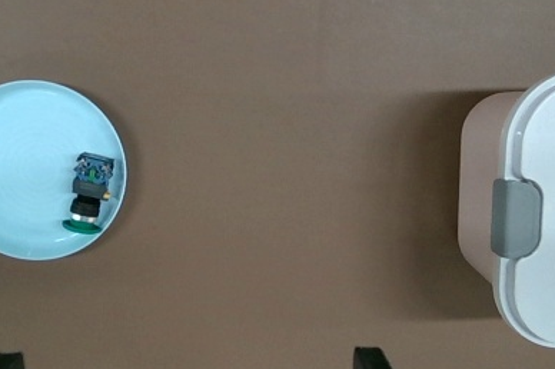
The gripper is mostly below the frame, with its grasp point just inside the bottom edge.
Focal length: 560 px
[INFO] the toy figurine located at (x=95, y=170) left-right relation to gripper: Left
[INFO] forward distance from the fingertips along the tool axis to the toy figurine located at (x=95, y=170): 0.387m
